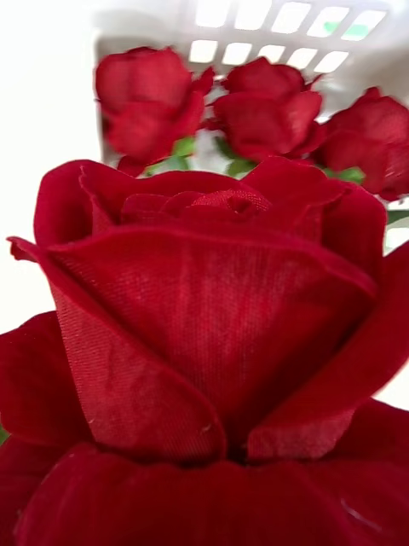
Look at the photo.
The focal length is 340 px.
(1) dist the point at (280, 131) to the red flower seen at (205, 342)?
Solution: 7.1 inches.
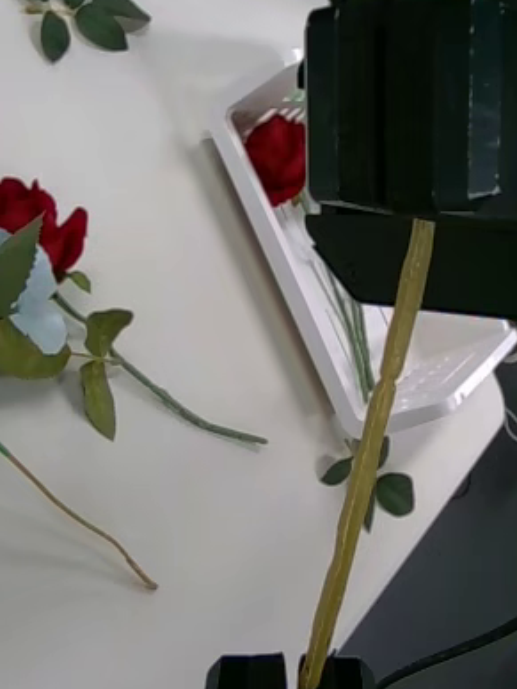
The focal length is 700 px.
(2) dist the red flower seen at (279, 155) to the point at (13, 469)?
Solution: 15.4 inches.
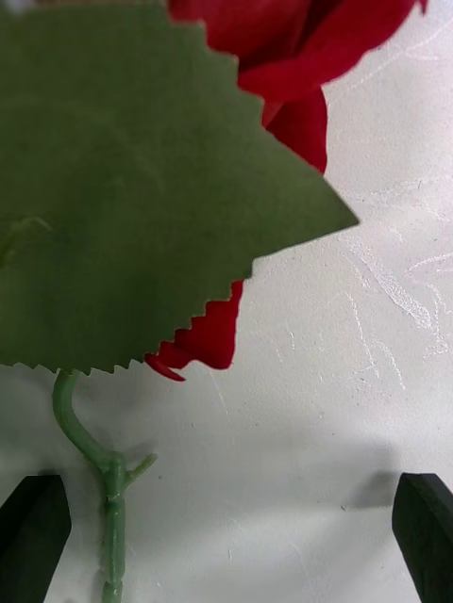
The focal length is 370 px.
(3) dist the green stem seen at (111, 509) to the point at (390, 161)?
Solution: 4.5 inches.
